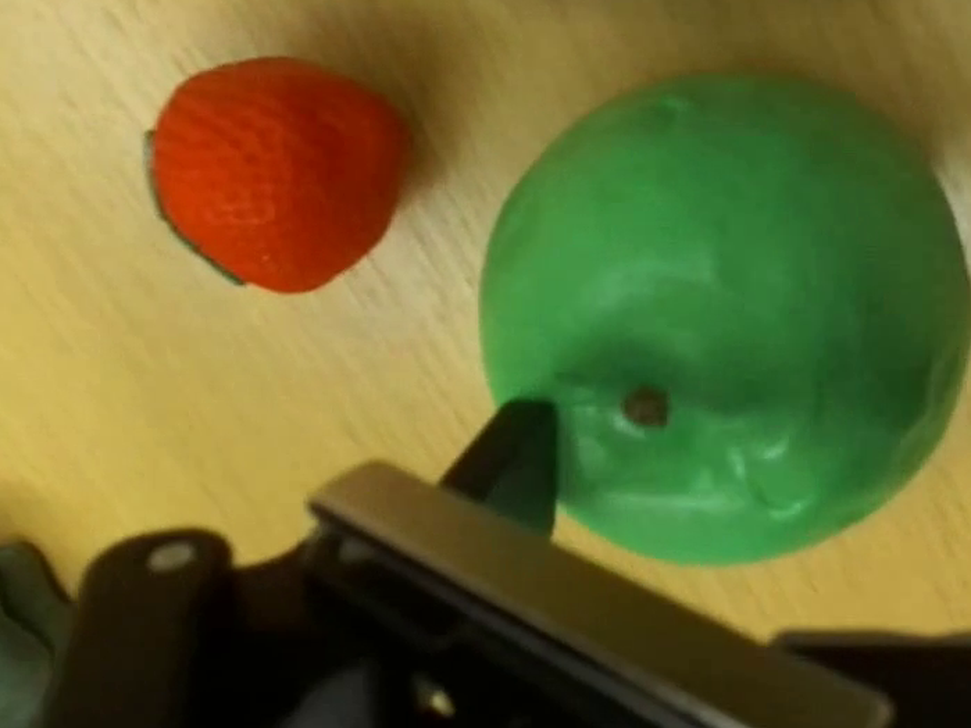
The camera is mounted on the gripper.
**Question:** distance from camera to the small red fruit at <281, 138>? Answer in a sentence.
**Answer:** The camera sees the small red fruit at <281, 138> at a depth of 18.3 cm.

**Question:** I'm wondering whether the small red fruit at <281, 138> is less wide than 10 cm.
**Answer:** Yes

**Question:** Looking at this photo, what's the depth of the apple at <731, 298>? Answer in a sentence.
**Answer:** The apple at <731, 298> sits 13.8 cm from the camera.

